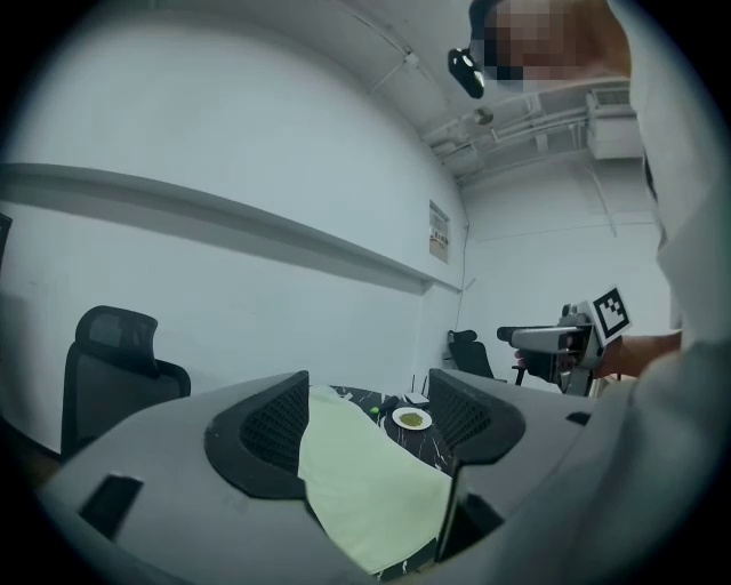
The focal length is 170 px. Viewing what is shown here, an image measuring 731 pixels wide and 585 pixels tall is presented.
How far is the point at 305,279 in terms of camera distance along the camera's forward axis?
34.13 inches

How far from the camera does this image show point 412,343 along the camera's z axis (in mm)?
1468

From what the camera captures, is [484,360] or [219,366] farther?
[484,360]

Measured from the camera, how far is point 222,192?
48.4 cm

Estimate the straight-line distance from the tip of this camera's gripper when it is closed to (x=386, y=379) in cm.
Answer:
132.8

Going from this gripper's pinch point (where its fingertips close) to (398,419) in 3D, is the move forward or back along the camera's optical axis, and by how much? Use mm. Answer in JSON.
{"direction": "forward", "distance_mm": 446}

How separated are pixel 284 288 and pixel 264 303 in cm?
12.2

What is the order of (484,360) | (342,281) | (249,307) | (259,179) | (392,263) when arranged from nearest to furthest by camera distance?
1. (259,179)
2. (249,307)
3. (342,281)
4. (392,263)
5. (484,360)

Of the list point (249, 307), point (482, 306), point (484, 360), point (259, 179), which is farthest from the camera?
point (482, 306)

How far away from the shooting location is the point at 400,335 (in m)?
1.355

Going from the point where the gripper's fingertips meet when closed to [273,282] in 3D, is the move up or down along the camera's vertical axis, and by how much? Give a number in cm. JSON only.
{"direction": "up", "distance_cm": 9.1}

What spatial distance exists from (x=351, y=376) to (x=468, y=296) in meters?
1.598

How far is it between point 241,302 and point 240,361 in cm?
27.7

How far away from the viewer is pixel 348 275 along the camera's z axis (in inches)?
40.93

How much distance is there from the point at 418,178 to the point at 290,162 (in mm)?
1143

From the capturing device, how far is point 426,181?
4.739ft

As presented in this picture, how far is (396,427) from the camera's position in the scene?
0.514 m

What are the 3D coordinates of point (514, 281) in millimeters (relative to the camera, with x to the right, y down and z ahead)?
(1547, -96, 1497)

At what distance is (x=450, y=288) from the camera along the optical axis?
1.752 m

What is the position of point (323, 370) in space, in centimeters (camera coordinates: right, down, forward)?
(-25.6, 46.5, 92.6)

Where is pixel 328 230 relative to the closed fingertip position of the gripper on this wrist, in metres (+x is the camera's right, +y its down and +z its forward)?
(-0.199, -0.346, 0.683)

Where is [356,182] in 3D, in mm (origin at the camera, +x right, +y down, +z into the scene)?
(-65, -634, 906)

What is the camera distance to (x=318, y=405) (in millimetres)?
611

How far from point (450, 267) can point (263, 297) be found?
5.474 feet

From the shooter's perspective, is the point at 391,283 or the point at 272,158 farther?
the point at 391,283

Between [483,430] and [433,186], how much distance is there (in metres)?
1.948

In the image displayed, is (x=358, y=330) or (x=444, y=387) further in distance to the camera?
(x=358, y=330)
